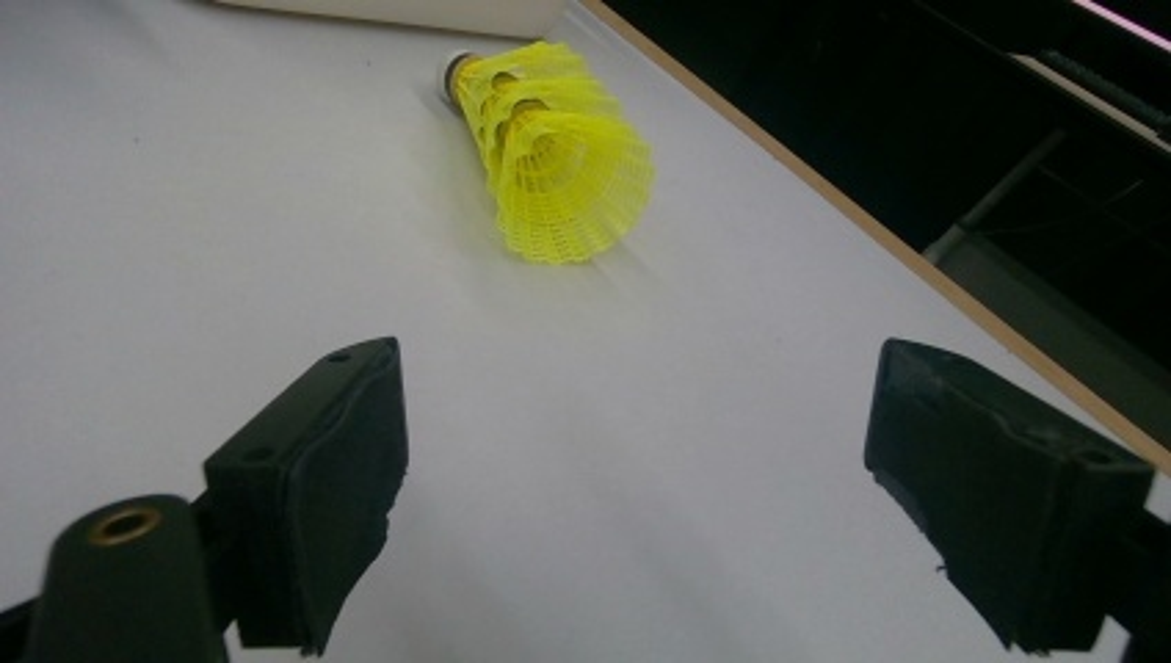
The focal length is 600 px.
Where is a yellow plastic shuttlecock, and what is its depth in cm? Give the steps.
Location: (562, 150)
Endpoints: (519, 51), (598, 249)
Apparent size = √((598 − 519)² + (249 − 51)²) = 213 px
True size ≈ 9.3 cm
Depth = focal length × true size ÷ apparent size = 600 × 9.3 ÷ 213 = 26.2 cm
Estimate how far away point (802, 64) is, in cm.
140.6
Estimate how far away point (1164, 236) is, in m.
1.299
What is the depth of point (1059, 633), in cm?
6.8
